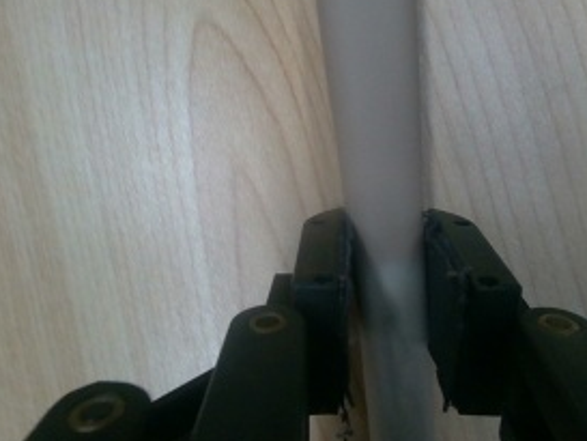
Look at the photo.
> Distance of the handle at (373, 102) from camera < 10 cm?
Yep
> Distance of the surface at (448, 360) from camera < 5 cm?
Nope
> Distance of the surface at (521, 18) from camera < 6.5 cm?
Nope
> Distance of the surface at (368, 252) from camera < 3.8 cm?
Nope
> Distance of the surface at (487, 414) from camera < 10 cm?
Yep
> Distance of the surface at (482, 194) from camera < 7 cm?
Nope
